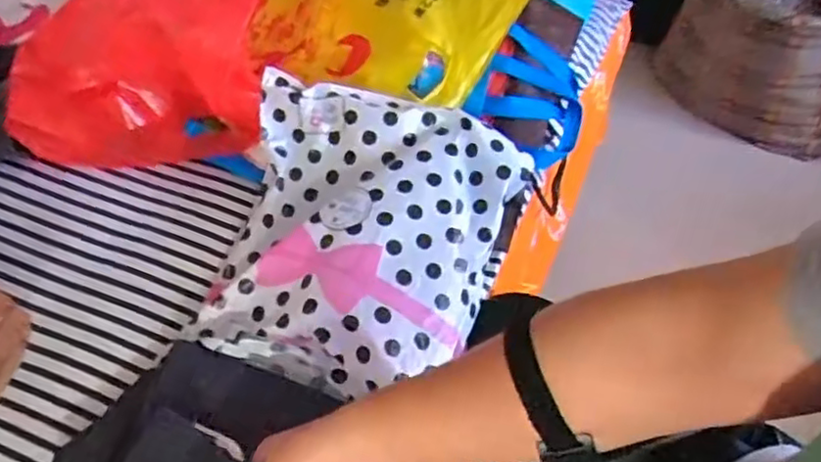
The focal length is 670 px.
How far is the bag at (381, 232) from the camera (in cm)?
71.2
